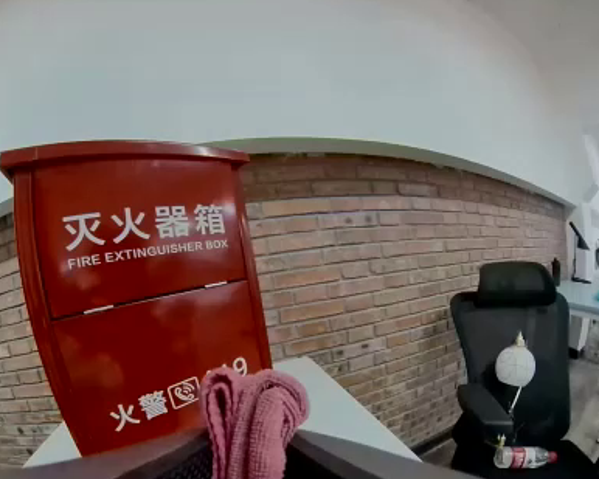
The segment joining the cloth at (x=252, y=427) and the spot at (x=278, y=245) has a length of 71 cm.
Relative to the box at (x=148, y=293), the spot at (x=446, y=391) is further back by 73 cm.
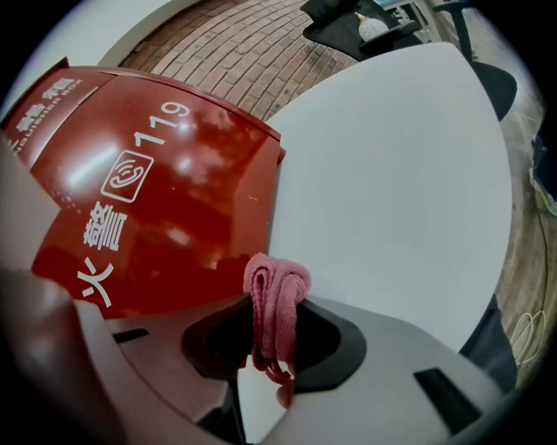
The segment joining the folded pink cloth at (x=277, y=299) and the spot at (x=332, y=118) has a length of 23 cm.
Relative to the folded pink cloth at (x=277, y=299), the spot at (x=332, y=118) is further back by 6 cm.
